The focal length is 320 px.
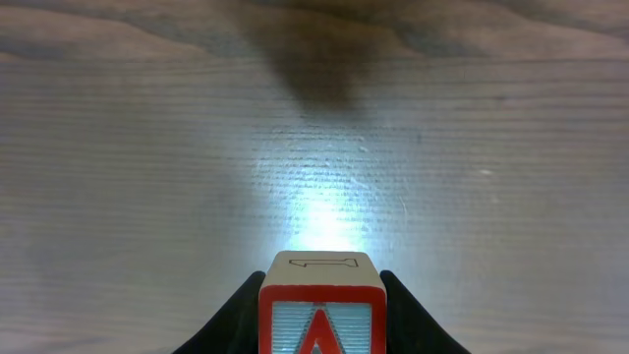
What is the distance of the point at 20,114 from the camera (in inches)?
5.87

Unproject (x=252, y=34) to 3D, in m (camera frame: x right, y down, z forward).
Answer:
(-0.027, -0.059, 0.131)

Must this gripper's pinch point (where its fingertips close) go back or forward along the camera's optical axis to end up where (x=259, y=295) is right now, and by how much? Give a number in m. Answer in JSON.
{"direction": "back", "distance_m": 0.022}

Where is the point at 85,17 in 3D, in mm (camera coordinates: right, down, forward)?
(-95, -66, 130)

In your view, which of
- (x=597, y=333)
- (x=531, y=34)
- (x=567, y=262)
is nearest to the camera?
(x=531, y=34)

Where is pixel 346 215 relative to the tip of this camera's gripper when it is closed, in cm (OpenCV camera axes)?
(1.6, -1.3, 7.3)

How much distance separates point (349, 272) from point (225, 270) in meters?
0.128

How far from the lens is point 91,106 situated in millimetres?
146

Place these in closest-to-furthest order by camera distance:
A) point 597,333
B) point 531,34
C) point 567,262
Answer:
point 531,34
point 567,262
point 597,333

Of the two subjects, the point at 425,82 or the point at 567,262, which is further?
the point at 567,262

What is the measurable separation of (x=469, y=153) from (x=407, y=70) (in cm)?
5.1

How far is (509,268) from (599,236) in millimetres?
47

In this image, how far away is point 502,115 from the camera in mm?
142

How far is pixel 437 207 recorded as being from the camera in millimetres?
165

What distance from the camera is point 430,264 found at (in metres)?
0.181

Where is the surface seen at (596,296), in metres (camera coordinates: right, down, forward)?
(0.166, 0.071, 0.188)

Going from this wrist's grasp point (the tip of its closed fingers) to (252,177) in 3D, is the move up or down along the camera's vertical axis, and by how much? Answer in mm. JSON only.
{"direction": "up", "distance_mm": 34}

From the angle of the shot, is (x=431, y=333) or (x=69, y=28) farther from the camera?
(x=69, y=28)

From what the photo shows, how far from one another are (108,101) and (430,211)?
0.165 m

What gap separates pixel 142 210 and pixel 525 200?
201 millimetres

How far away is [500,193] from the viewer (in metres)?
0.160

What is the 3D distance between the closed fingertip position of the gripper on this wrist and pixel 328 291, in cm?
2.4

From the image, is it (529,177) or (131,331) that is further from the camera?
(131,331)

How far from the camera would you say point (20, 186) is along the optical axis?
167 millimetres

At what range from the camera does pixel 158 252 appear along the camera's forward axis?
18.4cm

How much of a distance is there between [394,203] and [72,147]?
0.163 m

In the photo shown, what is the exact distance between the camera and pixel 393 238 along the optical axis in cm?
17.4
